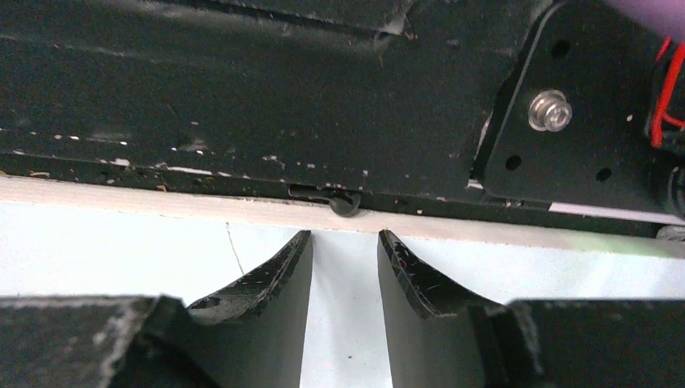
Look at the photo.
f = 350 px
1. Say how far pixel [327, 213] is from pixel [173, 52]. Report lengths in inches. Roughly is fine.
3 inches
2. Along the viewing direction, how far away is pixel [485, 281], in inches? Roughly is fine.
7 inches
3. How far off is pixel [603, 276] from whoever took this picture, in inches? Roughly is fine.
7 inches
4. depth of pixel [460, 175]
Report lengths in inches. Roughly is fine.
6 inches
